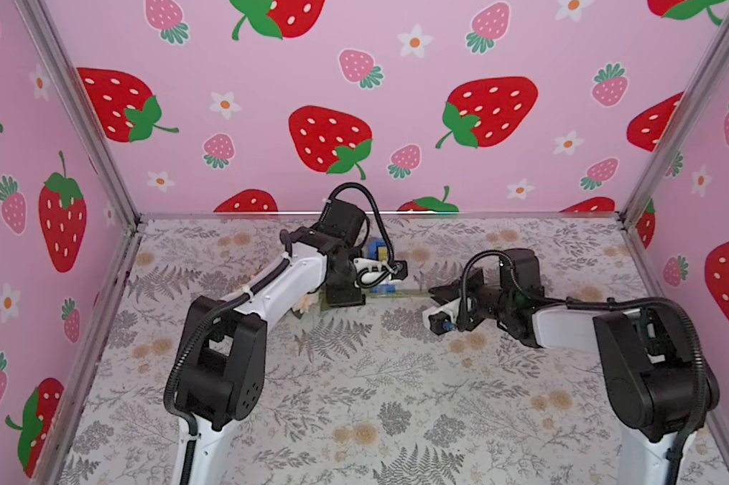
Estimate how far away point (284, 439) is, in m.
0.90
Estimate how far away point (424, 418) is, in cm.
92.2
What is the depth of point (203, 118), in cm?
107.3
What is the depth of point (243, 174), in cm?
118.0
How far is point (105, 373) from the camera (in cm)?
97.8
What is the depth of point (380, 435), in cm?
90.3
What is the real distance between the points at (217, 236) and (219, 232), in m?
0.01
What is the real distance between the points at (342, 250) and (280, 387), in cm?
32.6
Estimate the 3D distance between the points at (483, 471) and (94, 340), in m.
0.79
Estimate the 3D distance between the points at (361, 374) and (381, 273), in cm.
21.3
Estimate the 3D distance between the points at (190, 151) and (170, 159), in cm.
4.9
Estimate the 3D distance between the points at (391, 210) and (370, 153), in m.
0.19
